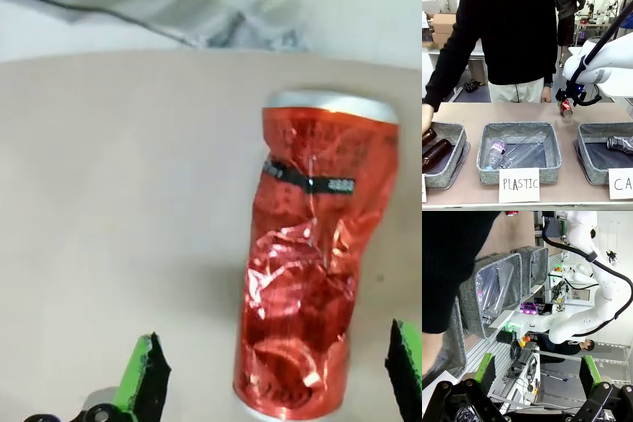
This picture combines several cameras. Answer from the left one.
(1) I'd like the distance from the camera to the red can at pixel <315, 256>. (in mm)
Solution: I'd say 133 mm.
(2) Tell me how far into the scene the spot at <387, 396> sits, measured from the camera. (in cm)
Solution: About 18.2 cm from the camera.
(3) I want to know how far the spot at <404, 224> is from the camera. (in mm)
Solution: 167 mm from the camera.
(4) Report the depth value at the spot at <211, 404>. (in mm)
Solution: Approximately 213 mm.
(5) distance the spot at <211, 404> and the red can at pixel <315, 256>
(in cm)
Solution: Around 12.7 cm.
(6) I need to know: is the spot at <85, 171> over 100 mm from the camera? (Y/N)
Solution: Y.
